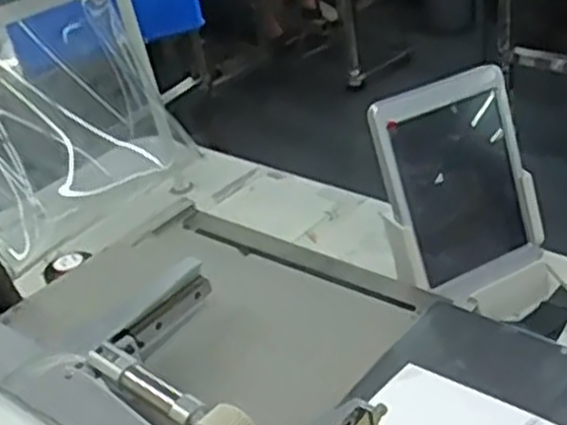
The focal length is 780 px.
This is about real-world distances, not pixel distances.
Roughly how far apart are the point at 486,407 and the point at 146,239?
0.376 m

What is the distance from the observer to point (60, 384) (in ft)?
1.555

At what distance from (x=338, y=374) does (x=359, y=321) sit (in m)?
0.052

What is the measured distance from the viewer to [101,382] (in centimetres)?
46.9

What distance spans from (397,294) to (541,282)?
0.192 m

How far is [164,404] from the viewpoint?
0.462 m

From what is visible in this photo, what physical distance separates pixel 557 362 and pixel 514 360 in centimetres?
3.3

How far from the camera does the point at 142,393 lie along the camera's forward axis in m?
0.466

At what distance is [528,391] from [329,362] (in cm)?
16.6

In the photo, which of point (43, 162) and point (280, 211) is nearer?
point (43, 162)

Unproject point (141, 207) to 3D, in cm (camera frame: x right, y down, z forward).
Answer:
(-18.9, -0.5, 112.6)

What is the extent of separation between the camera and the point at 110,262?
2.498 feet

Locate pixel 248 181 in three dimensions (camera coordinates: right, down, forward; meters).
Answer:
(-0.043, -0.040, 1.089)

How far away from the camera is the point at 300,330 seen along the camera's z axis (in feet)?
2.117

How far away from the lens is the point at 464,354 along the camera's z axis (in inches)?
22.64

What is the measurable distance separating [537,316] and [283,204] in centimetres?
38.9

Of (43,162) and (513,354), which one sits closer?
(513,354)

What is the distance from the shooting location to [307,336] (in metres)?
0.641

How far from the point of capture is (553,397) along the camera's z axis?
52.1cm

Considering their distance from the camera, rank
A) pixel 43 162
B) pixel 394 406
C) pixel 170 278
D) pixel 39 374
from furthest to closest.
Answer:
pixel 43 162, pixel 170 278, pixel 394 406, pixel 39 374

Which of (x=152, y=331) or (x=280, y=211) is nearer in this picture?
(x=152, y=331)

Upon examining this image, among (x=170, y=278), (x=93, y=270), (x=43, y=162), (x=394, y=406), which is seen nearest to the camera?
(x=394, y=406)

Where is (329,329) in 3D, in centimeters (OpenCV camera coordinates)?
(3.9, 9.8, 64.5)
